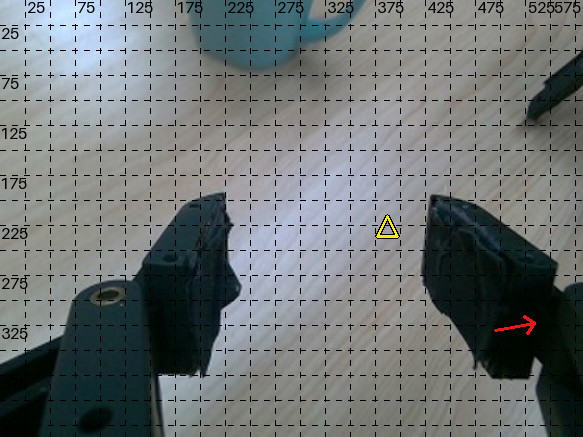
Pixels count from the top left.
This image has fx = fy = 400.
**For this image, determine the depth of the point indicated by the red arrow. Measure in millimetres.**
73 millimeters

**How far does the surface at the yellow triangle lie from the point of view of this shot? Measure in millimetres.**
212 millimeters

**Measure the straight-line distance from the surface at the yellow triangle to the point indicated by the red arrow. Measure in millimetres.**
140 millimeters

